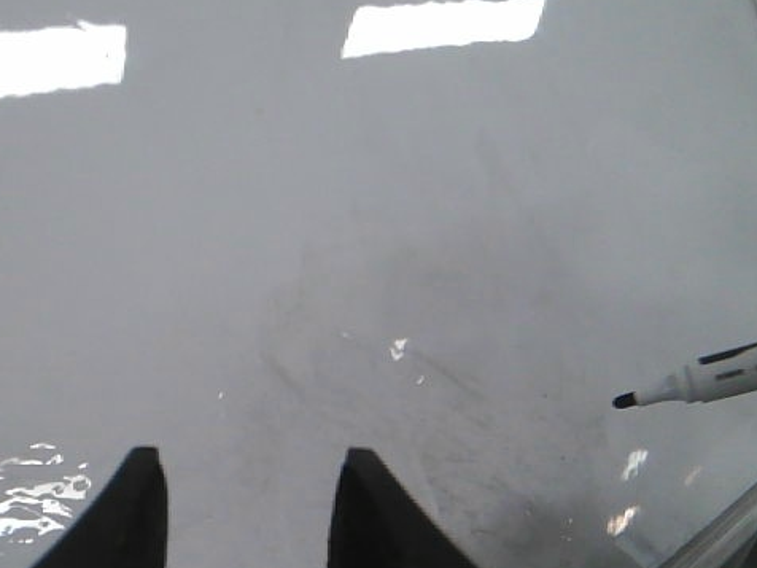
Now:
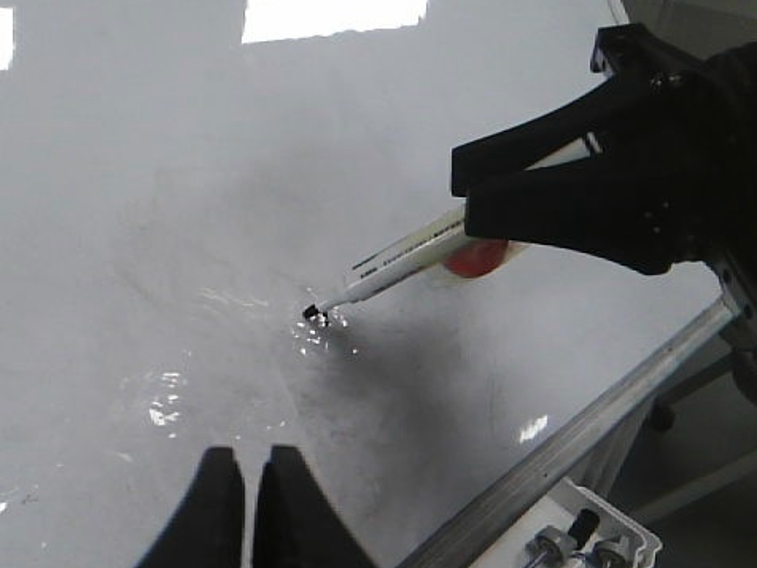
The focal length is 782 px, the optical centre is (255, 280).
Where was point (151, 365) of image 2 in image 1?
[295, 455]
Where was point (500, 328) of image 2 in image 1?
[648, 416]
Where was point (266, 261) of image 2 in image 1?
[408, 347]
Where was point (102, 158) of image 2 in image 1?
[253, 244]
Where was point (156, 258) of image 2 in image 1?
[302, 346]
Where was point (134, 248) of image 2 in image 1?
[281, 337]
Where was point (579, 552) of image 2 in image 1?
out of view
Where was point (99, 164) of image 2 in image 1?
[250, 251]
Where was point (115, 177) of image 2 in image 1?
[264, 263]
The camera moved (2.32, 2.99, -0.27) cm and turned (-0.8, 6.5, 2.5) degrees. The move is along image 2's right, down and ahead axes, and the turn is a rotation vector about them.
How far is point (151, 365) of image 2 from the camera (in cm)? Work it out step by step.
In image 1: (295, 455)
Lens distortion: small
With the camera's turn undone = (295, 455) rotated by (0.8, -6.5, -2.5) degrees = (214, 444)
Shift in y = 444 - 365 = 79 px
Pixels from centre = 444 - 280 = 164 px
Depth = (focal length * move down - pixels from centre * move ahead) / shift = (782 * 2.99 - 164 * (-0.27)) / 79 = (2338.18 - (-44.28)) / 79 = 2382.46 / 79 = 30.2 cm
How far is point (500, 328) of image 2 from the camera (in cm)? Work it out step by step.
In image 1: (648, 416)
Lens distortion: small
With the camera's turn undone = (648, 416) rotated by (0.8, -6.5, -2.5) degrees = (547, 384)
Shift in y = 384 - 328 = 56 px
Pixels from centre = 384 - 280 = 104 px
Depth = (focal length * move down - pixels from centre * move ahead) / shift = (782 * 2.99 - 104 * (-0.27)) / 56 = (2338.18 - (-28.08)) / 56 = 2366.26 / 56 = 42.3 cm
